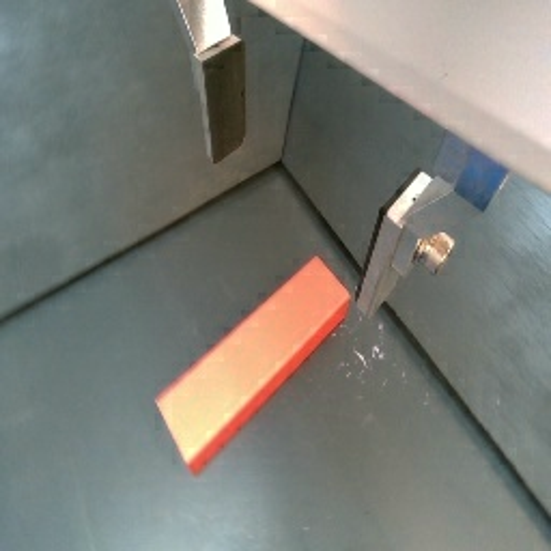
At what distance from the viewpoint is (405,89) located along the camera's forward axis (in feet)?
0.22

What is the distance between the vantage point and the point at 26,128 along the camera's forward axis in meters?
0.26

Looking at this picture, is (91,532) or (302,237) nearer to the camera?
(91,532)

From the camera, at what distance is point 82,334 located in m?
0.27

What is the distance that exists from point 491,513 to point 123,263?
0.32m

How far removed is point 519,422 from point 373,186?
170mm

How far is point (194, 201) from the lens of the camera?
32.6 cm

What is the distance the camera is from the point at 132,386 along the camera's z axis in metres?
0.25

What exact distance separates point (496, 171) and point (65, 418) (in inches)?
10.87

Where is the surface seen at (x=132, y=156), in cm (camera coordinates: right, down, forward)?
(-12.1, -8.1, 29.6)

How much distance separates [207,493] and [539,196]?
271mm

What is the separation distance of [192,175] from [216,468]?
0.20 meters

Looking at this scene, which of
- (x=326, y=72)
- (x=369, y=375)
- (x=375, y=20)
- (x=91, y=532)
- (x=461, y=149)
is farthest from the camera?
(x=326, y=72)

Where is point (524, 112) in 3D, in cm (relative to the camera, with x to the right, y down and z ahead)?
(4.2, -2.0, 5.4)

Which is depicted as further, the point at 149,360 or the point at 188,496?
the point at 149,360

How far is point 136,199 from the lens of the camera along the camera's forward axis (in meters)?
0.30

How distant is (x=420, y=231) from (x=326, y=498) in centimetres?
17.3

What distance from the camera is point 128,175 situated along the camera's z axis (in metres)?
0.30

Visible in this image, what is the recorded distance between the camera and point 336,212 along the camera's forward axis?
31.6 centimetres

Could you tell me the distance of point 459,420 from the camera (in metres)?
0.25

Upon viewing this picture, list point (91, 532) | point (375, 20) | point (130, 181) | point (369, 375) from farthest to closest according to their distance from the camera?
point (130, 181) > point (369, 375) > point (91, 532) > point (375, 20)

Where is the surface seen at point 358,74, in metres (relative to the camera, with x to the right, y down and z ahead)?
(0.084, -0.144, 0.315)
